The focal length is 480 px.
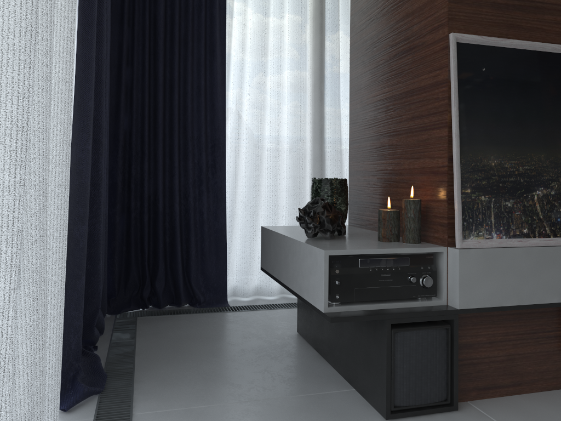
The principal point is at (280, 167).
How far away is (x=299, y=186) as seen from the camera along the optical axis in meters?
2.99

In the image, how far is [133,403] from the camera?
60.5 inches

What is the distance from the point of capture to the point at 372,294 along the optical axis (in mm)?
1506

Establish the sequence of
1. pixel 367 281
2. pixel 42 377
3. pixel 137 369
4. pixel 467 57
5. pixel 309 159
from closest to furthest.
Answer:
pixel 42 377 → pixel 367 281 → pixel 467 57 → pixel 137 369 → pixel 309 159

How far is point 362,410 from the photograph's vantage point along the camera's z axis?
4.96 feet

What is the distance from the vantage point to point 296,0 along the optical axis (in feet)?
9.98

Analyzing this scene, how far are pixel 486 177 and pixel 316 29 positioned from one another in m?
1.82

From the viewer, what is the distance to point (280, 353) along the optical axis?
200 cm

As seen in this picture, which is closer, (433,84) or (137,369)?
(433,84)

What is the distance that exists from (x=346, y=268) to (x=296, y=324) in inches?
40.9

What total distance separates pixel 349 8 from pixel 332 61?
0.37m

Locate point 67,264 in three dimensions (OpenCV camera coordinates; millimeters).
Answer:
(-673, 307, 1530)

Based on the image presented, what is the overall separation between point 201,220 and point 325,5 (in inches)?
62.5

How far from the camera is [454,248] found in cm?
156

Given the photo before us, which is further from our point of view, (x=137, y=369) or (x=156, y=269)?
(x=156, y=269)

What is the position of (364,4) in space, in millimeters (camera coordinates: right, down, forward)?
(385, -745, 2218)

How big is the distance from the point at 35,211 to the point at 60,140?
33 cm

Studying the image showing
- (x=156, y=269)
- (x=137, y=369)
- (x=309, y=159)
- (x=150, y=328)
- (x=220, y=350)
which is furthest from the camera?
(x=309, y=159)

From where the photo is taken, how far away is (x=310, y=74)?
3109 mm

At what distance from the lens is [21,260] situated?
96 cm

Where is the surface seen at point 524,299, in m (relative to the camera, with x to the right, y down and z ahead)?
(0.80, 0.43, 1.59)

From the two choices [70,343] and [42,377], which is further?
[70,343]

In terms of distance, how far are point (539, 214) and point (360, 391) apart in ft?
2.78
